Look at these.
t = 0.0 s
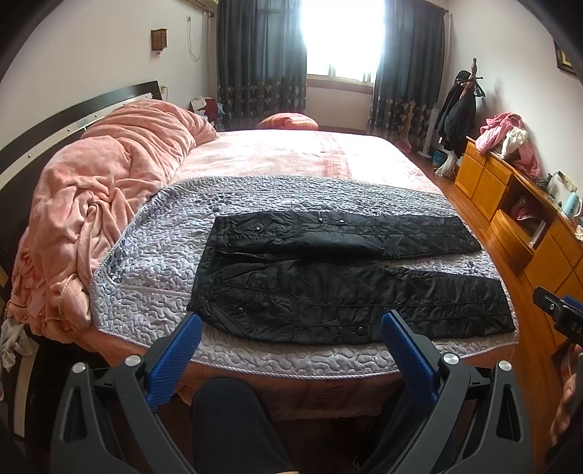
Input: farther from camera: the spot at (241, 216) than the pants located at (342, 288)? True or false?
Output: true
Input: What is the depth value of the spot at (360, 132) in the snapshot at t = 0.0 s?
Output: 297.0 centimeters
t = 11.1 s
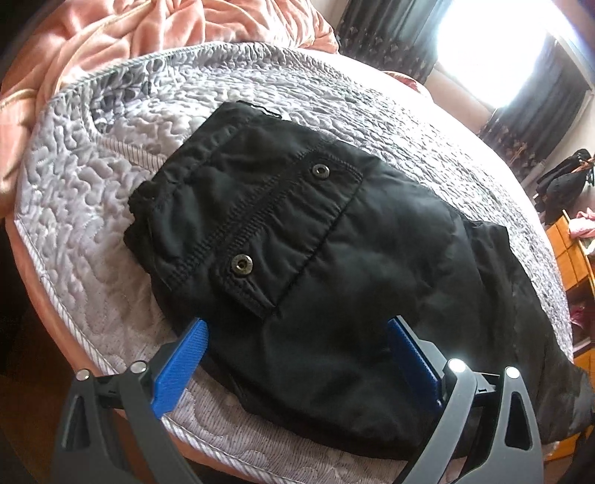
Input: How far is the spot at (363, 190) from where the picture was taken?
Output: 14.8 centimeters
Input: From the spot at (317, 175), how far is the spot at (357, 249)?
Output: 5.5 centimeters
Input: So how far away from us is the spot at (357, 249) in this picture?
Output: 13.2 centimeters
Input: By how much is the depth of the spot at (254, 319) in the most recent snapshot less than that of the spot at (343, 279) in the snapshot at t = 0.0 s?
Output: 36.4 centimeters
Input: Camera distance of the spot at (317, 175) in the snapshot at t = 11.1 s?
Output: 14.4 centimeters
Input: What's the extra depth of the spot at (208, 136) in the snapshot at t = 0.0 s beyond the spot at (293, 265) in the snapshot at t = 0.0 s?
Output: 85.3 centimeters
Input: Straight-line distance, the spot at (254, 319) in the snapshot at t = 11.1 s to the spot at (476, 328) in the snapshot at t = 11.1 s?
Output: 16.4 centimeters
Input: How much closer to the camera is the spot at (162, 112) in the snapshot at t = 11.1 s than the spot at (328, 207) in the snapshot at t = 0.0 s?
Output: 50.7 centimeters
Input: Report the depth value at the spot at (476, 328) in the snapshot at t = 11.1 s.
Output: 12.9 centimeters
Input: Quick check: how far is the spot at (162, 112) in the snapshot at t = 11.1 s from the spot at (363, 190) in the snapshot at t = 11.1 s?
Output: 24.1 centimeters
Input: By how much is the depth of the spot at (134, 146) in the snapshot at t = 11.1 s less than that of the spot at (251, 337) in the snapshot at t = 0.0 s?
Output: 21.1 centimeters
